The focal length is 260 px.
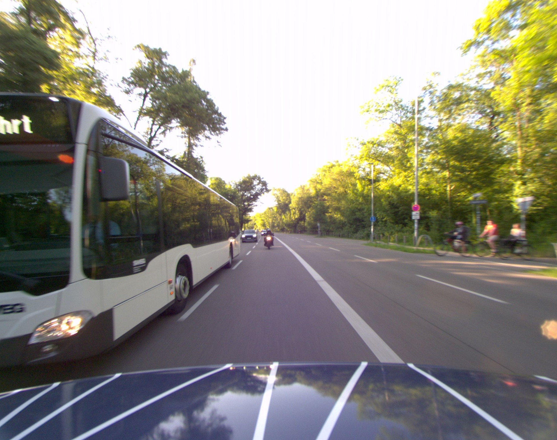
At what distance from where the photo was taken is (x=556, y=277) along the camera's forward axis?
7.20 m

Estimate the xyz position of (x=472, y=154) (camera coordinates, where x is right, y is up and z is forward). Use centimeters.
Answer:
(1454, 488, 1997)

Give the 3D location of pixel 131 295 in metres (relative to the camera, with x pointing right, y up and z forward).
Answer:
(-1.82, -0.93, 3.19)

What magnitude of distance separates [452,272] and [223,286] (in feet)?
24.7

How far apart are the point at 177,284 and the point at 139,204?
2.06 metres

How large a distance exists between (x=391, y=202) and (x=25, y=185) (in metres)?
35.7

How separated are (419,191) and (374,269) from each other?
23083 millimetres

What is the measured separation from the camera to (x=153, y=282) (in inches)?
150

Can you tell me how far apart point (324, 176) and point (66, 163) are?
2347 inches

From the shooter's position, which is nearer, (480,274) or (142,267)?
(142,267)

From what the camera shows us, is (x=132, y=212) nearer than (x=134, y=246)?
Yes

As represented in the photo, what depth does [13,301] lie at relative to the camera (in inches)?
94.2

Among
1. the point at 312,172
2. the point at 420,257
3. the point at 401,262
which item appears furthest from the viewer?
the point at 312,172

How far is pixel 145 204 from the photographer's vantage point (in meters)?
3.74

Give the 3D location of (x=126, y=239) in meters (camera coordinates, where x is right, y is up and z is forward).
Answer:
(-2.18, -0.29, 3.75)

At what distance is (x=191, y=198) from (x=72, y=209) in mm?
3386

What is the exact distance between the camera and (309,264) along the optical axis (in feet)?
37.8

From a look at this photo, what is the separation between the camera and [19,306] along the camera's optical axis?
2.38 meters

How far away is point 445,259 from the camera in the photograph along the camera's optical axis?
12.1 metres

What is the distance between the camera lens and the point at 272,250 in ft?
65.3

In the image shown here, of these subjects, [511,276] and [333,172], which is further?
[333,172]

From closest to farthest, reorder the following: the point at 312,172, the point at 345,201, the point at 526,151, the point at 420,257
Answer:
the point at 420,257 → the point at 526,151 → the point at 345,201 → the point at 312,172

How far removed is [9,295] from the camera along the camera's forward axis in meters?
2.35
